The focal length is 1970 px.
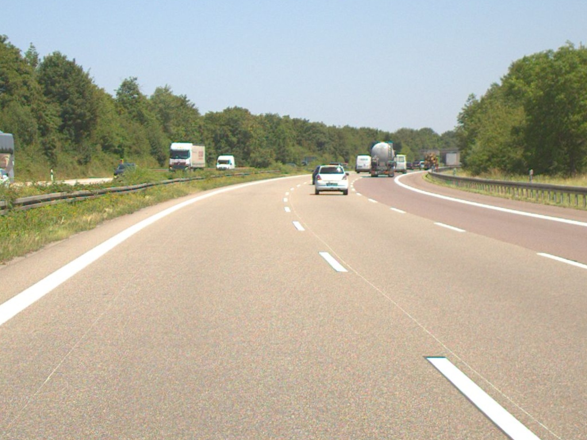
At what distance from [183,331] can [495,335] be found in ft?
9.22

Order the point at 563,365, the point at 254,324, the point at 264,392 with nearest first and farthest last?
the point at 264,392, the point at 563,365, the point at 254,324

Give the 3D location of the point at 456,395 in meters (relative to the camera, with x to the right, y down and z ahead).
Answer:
(1.08, 1.15, 13.10)

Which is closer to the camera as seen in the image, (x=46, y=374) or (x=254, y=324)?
(x=46, y=374)

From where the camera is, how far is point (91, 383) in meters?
13.6

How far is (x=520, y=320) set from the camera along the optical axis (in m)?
19.4

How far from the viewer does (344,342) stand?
16850 millimetres

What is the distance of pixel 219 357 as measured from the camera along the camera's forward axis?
50.5 ft

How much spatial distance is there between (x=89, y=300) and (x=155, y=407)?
9346 millimetres

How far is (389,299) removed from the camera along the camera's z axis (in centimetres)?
2206

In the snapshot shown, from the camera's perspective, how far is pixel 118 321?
1883 centimetres

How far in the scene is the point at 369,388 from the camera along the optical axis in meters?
13.5

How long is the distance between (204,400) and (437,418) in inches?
63.7

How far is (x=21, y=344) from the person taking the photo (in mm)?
16402

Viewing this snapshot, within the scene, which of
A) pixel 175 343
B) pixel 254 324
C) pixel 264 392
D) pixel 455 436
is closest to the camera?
pixel 455 436

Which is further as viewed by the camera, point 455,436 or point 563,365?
point 563,365

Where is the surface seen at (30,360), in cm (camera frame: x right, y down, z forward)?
(-203, 107, 1514)

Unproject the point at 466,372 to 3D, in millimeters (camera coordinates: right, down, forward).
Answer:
(1268, 1111, 14515)

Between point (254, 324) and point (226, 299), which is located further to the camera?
point (226, 299)

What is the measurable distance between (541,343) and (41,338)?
4.31m

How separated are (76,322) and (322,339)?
2929 millimetres

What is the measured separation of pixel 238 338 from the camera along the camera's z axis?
56.3 ft

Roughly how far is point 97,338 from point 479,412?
18.6ft
